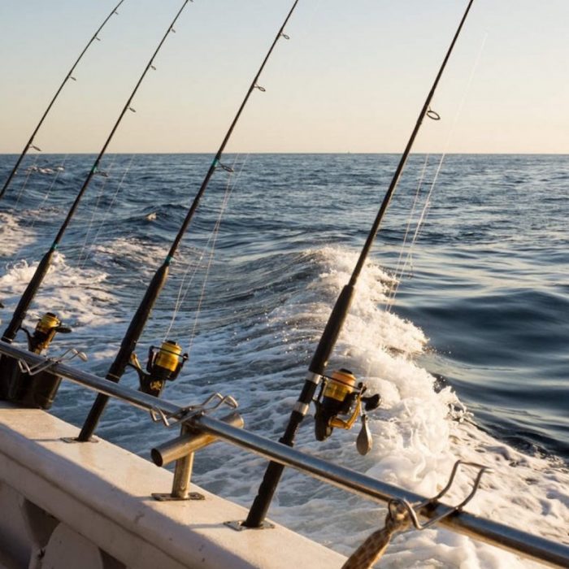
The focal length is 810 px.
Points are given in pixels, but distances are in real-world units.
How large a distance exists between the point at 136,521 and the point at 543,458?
397 centimetres

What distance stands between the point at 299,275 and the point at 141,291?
2081 mm

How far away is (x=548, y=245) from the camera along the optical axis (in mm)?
15078

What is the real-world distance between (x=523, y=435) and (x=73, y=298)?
19.6 feet

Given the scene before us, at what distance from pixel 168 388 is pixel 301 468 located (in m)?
4.78

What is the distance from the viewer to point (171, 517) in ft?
6.10

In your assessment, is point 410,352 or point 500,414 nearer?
point 500,414

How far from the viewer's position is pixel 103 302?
383 inches

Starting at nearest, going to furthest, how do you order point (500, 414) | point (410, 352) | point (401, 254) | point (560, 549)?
point (560, 549)
point (500, 414)
point (410, 352)
point (401, 254)

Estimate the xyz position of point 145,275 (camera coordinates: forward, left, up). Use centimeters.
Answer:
(1166, 199, 12)

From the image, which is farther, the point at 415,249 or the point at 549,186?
the point at 549,186

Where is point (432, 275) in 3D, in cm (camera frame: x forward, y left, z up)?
(1204, -220, 14)

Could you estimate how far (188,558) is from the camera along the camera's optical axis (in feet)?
5.79

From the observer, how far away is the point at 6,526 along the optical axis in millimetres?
2398

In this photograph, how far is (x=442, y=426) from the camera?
215 inches

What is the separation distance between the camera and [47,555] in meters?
2.18

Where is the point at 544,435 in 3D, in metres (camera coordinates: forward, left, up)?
(5.79, -1.85, -1.07)

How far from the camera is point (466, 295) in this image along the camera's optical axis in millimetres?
10383

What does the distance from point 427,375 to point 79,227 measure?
1193 cm

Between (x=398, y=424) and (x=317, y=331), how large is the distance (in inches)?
88.2

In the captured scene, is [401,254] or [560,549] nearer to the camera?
[560,549]

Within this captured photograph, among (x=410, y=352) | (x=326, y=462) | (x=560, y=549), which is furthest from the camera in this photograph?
(x=410, y=352)

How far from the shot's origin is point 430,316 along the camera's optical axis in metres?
9.28
